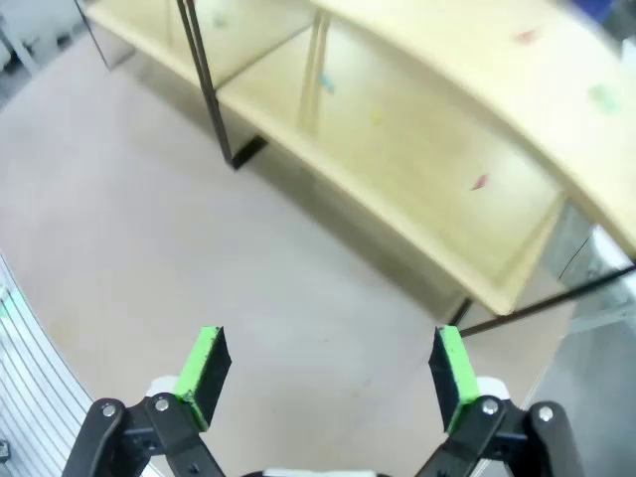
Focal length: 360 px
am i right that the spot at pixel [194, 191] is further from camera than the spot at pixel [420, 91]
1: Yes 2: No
1
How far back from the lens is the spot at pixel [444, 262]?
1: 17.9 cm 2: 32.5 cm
2
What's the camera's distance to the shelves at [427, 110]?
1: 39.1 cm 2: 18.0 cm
1
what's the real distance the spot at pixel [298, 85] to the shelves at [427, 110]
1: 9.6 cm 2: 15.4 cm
2
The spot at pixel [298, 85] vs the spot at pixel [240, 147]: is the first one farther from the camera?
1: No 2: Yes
1
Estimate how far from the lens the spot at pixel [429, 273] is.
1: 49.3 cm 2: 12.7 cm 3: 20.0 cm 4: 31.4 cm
1
